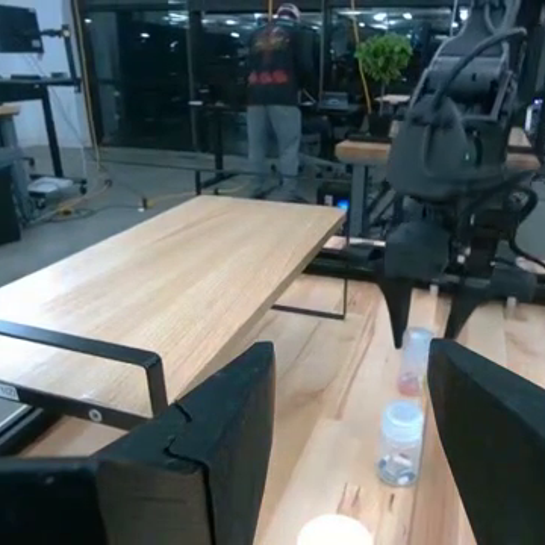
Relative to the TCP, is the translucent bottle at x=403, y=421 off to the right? yes
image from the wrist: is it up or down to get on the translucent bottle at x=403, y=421 down
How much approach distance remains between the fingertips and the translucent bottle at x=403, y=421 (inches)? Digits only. 8.3
